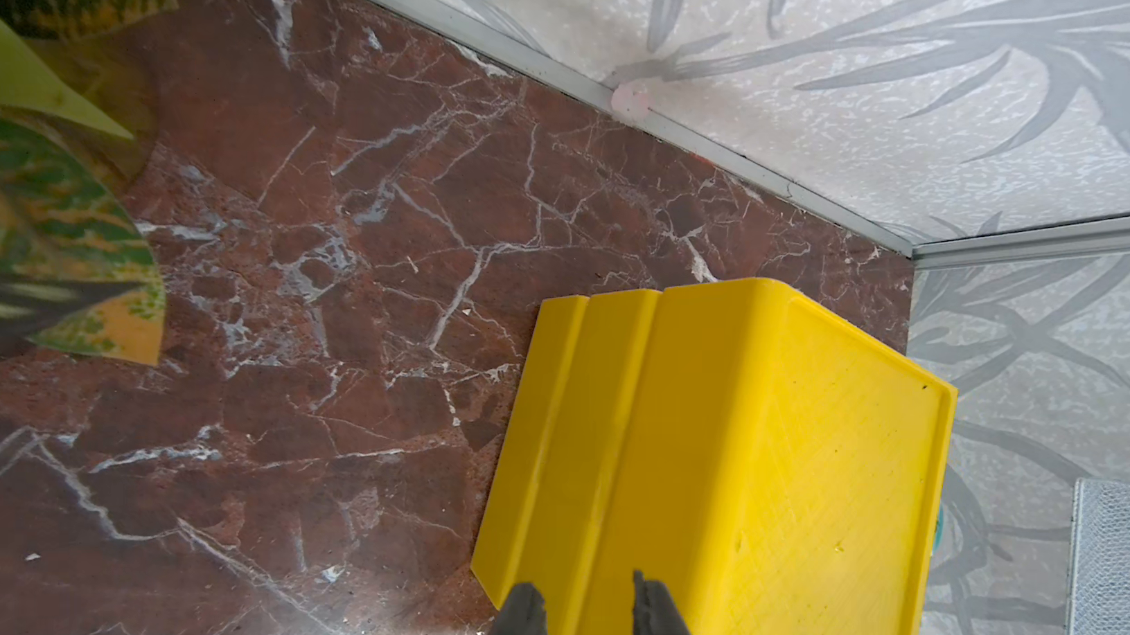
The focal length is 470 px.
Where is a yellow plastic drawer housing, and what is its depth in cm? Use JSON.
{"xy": [727, 441], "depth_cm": 18.6}
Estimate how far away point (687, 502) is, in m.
0.191
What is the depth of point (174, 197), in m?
0.266
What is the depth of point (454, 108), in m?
0.345
